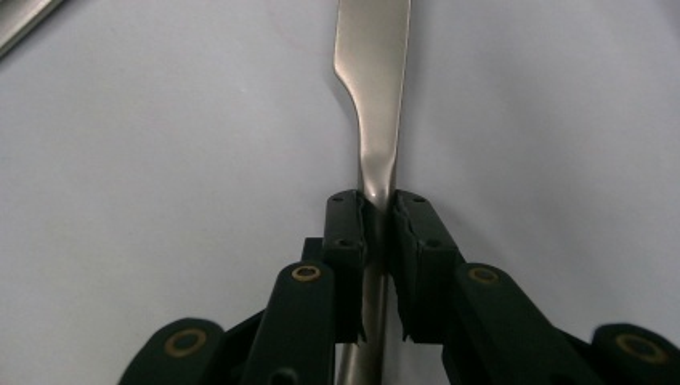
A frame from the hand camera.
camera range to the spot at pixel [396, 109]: 8.7 cm
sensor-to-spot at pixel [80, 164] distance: 11.4 cm
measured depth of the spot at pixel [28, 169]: 11.4 cm
